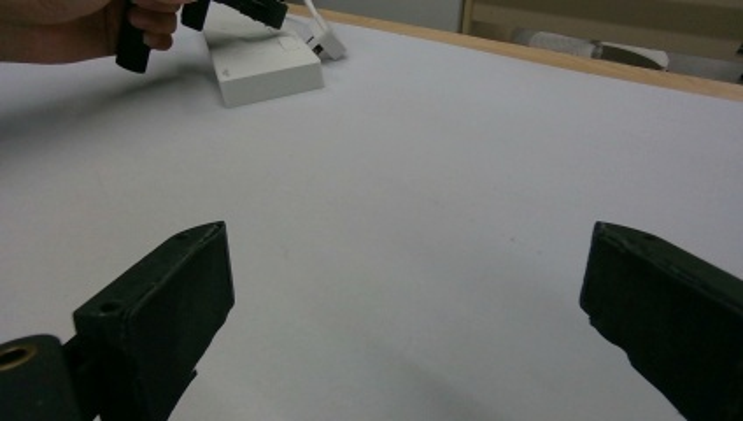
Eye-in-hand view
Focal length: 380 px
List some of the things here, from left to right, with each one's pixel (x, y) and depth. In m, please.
- white box: [253, 62], 0.327 m
- white USB cable: [323, 41], 0.364 m

